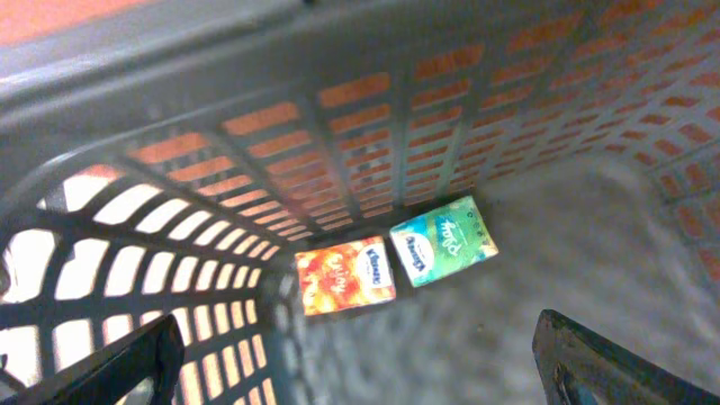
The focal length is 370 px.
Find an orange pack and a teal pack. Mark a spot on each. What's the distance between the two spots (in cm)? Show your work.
Orange pack: at (345, 277), depth ≈ 29.8 cm
Teal pack: at (443, 242), depth ≈ 29.5 cm
Difference across the image ≈ 8.4 cm
Depth difference = 29.8 - 29.5 = 0.3 cm
Total distance = sqrt(difference across the image^2 + depth difference^2) = sqrt(8.4^2 + 0.3^2) = 8.4 cm
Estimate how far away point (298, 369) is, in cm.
31.2
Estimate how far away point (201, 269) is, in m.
0.23
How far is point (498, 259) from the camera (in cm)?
31.9
